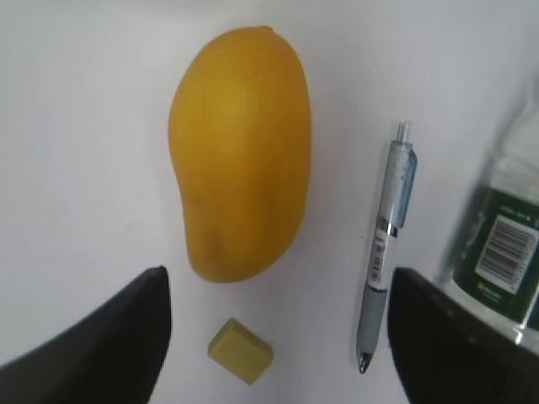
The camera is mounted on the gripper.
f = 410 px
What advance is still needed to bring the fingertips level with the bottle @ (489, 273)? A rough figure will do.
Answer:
Looks like 0.07 m.
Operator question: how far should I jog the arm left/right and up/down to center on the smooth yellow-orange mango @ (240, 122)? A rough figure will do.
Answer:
It needs 0.01 m to the left and 0.04 m up.
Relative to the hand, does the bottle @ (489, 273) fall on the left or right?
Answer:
Hmm, right.
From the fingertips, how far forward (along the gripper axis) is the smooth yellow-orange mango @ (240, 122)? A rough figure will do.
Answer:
Estimated 0.06 m.
